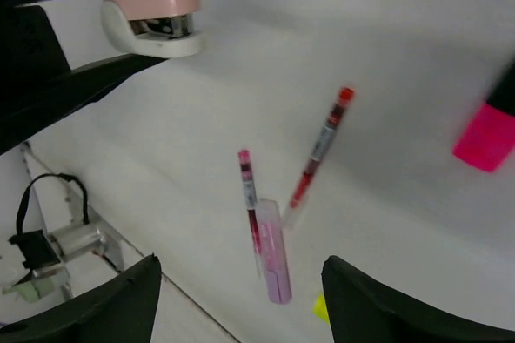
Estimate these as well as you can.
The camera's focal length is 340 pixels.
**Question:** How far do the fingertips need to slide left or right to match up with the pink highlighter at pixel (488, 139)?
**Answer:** It's 5.3 in right.

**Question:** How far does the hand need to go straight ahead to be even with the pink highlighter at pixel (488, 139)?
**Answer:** 2.7 in in the pointing direction.

